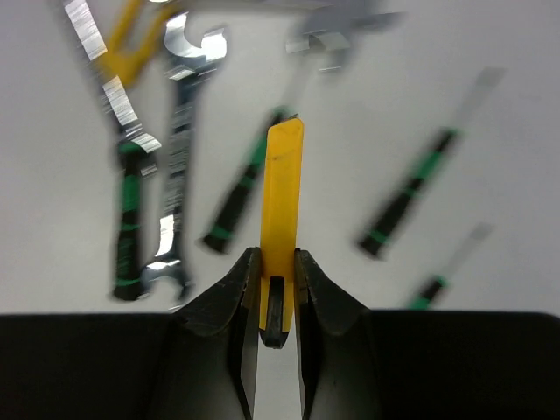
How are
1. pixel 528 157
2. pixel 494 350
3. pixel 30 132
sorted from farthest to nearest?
1. pixel 528 157
2. pixel 30 132
3. pixel 494 350

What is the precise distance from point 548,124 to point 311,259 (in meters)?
0.22

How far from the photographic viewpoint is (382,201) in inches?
9.27

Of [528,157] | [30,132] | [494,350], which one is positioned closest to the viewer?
[494,350]

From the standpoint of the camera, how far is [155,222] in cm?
22.4

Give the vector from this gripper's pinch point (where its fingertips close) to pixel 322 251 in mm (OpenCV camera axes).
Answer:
(31, 9, 88)

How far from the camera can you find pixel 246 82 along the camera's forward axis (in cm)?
21.8

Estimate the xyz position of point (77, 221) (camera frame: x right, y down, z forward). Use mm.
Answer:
(-130, 9, 223)

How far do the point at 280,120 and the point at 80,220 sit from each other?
14.5cm

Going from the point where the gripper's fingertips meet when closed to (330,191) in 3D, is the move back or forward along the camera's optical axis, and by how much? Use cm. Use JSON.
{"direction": "forward", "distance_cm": 8.3}

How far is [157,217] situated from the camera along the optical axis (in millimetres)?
224

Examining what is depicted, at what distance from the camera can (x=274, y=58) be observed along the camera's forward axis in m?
0.22

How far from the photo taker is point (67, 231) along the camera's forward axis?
0.22 m

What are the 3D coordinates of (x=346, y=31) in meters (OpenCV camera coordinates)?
(0.045, -0.113, 0.218)

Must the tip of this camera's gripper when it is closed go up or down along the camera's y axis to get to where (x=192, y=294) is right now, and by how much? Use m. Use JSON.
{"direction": "down", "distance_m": 0.038}

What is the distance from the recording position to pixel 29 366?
0.03 meters

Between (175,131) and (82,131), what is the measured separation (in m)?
0.06

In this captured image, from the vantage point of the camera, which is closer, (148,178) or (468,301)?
(148,178)

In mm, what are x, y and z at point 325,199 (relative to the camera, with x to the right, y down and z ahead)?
(32, -6, 233)

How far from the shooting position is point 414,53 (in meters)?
0.22

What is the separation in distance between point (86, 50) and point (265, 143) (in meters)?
0.12

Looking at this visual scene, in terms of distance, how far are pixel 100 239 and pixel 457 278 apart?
25.0 centimetres

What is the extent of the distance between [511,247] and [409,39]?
16.3 cm

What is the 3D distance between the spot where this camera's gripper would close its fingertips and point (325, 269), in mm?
99

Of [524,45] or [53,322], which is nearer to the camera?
[53,322]

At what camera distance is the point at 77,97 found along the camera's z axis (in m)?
0.21

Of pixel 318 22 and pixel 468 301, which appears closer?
pixel 318 22
